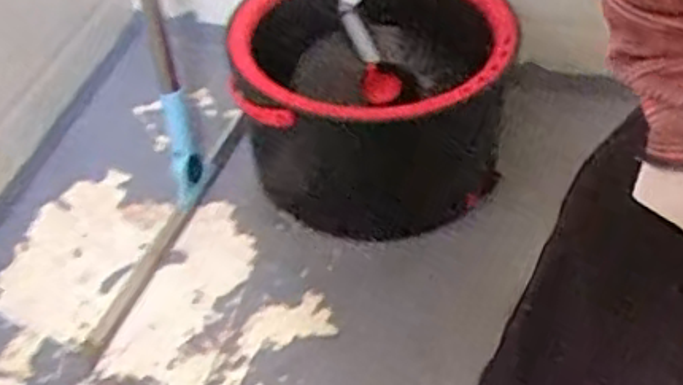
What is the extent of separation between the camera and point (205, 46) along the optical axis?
1188 mm

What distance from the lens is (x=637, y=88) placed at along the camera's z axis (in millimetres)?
381

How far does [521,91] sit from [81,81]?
0.528 m

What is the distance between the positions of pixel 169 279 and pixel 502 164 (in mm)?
388

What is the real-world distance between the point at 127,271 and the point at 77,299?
0.057 m

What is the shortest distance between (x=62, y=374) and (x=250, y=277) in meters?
0.205

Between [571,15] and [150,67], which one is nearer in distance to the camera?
[571,15]

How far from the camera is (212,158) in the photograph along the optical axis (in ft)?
3.392

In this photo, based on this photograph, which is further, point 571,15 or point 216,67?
point 216,67

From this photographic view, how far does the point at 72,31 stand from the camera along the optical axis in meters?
1.048

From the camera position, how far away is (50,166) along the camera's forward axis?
1053 mm

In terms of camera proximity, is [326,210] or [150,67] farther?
[150,67]

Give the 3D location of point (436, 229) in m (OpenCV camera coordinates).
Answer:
(0.103, 0.041, 0.971)

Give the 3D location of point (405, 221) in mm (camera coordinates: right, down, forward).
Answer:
(71, 32, 980)

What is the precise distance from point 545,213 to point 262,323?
0.332 m

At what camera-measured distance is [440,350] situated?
0.872 metres

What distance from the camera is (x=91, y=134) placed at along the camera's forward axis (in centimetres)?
112.0

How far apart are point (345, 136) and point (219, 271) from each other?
0.725 ft

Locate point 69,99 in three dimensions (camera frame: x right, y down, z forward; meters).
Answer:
(-0.323, -0.110, 1.066)

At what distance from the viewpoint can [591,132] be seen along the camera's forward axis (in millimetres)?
1010

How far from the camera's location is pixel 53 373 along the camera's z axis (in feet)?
2.835
